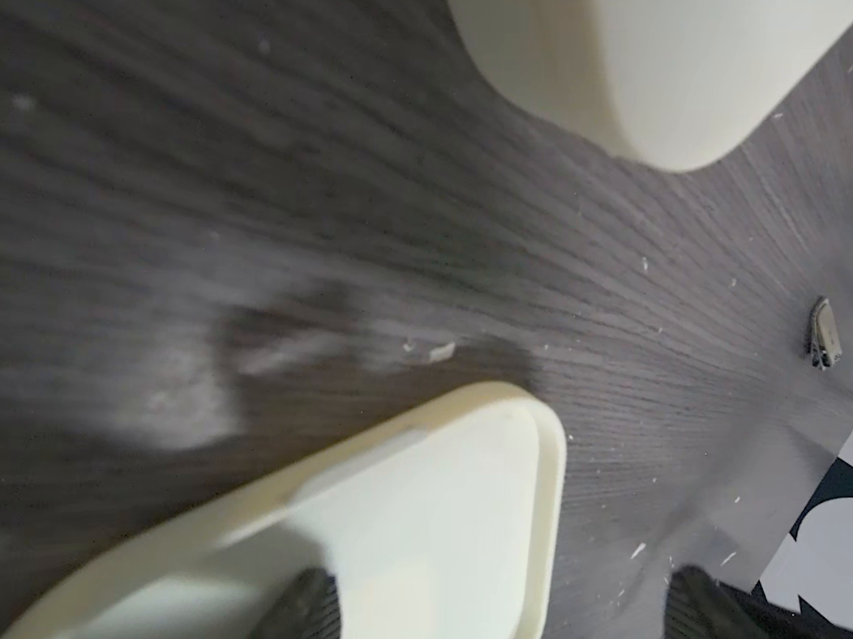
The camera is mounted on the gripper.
Q1. Figure out the distance from the fingertips to the lid @ 421,509. I need it in inches. Use a full sentence.
A1. Measured at the fingertips, my distance to the lid @ 421,509 is 0.8 inches.

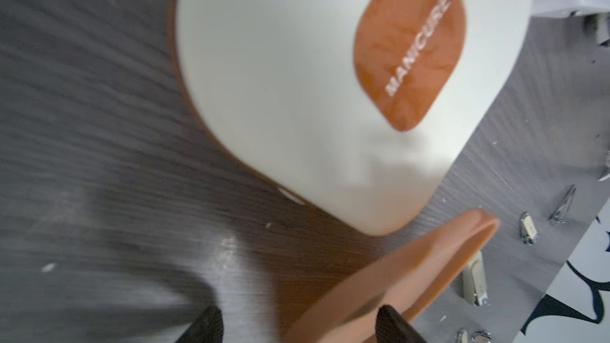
Q2. Figure out the distance from the fingertips to the orange label. I need it in inches. Use a full sentence.
A2. Measured at the fingertips, my distance to the orange label is 4.1 inches.

